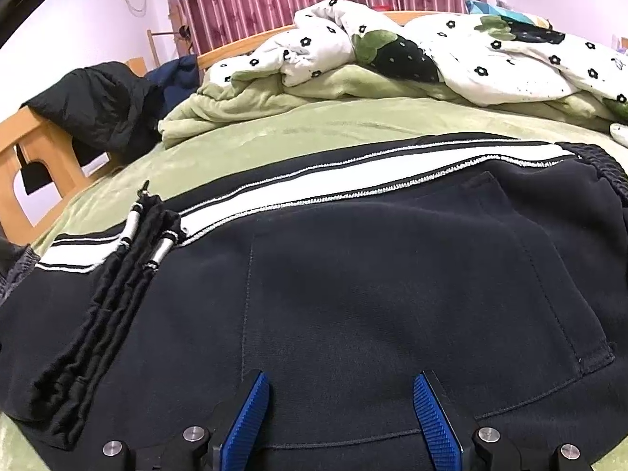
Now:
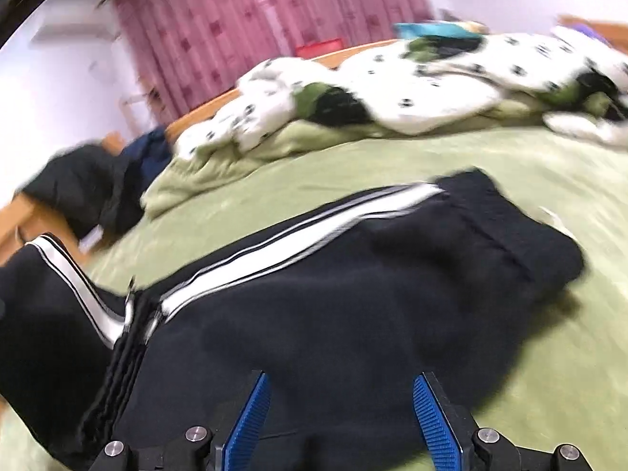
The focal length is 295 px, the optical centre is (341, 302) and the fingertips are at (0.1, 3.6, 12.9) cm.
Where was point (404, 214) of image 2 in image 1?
[540, 167]
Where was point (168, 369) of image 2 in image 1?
[189, 305]
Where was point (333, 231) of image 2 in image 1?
[452, 163]
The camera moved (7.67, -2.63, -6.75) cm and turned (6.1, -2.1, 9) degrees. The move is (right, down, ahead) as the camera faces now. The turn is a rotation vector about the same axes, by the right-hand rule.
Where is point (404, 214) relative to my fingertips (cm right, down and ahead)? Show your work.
In image 1: (540, 167)
Lens distortion: too large to triangulate
Depth by eye ≈ 21.9 cm
Right of the camera ≈ 4.9 cm
Down from the camera ≈ -6.8 cm
Offset = (right, down, depth) - fingertips = (4.9, -6.8, 21.9) - (0.1, 3.6, 12.9) = (4.8, -10.4, 9.0) cm
Is that point where the fingertips would close? no
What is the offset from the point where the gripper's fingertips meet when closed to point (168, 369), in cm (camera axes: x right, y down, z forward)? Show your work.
In image 1: (189, 305)
Lens distortion: too large to triangulate
Depth by eye ≈ 21.7 cm
Right of the camera ≈ -14.8 cm
Down from the camera ≈ 5.8 cm
Offset = (right, down, depth) - fingertips = (-14.8, 5.8, 21.7) - (0.1, 3.6, 12.9) = (-14.9, 2.2, 8.8) cm
Is that point where the fingertips would close? no
